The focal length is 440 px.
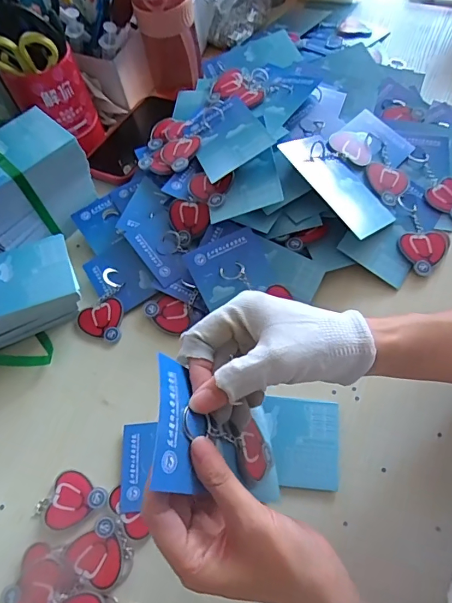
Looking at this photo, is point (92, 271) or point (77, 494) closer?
point (77, 494)

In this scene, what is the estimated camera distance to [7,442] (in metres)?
0.420

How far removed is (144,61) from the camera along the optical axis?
25.85 inches

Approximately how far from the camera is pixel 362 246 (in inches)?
18.44

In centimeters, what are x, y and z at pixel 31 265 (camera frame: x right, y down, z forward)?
(-20.0, -3.5, 46.0)

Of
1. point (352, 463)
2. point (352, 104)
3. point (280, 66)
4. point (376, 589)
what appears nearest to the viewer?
point (376, 589)

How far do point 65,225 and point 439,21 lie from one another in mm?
687

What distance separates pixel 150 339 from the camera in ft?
1.522

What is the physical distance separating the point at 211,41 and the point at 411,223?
46.9 cm

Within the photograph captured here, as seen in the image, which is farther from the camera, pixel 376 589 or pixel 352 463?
pixel 352 463

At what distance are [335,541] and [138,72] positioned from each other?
2.146 ft

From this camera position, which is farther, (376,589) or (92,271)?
(92,271)

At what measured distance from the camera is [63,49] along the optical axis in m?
0.533

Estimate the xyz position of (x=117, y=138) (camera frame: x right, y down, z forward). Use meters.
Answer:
(-0.168, -0.250, 0.705)

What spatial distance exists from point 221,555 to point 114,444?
208 millimetres

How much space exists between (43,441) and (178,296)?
0.647 feet

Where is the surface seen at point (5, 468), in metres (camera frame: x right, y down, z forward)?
(-0.209, 0.160, 0.408)

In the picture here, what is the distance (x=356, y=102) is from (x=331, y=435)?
434mm

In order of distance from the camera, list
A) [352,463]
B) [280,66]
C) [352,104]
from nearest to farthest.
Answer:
1. [352,463]
2. [352,104]
3. [280,66]

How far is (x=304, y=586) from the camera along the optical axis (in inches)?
8.84

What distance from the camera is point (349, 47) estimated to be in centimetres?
67.1

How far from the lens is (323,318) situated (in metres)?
0.278

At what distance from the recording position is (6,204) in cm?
47.3
